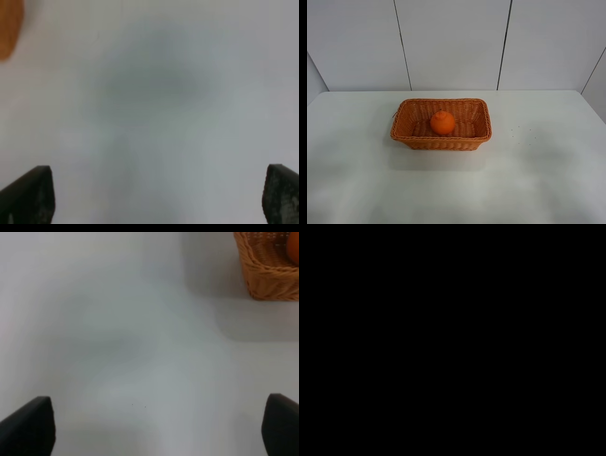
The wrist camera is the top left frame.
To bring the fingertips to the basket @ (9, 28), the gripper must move 18 cm to the left, 3 cm up and 30 cm forward.
